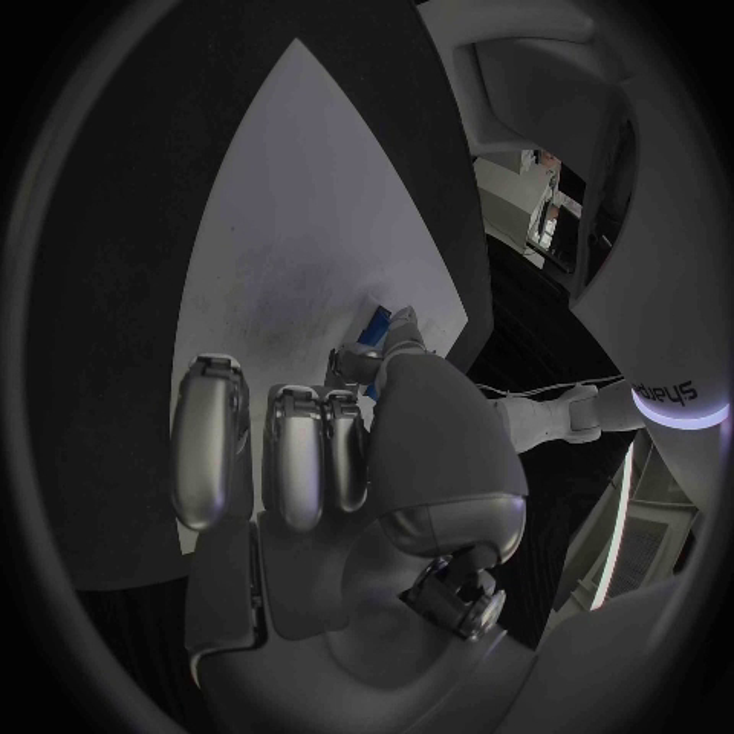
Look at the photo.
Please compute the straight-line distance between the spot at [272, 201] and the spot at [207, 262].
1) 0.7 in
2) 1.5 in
2
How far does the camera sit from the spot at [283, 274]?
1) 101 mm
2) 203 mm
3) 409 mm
1
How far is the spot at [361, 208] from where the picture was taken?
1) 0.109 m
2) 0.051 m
1
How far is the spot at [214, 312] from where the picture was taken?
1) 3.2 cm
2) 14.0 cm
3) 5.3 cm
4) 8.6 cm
4
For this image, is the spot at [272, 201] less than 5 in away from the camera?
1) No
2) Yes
2
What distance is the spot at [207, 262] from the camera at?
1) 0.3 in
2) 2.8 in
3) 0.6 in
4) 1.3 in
2
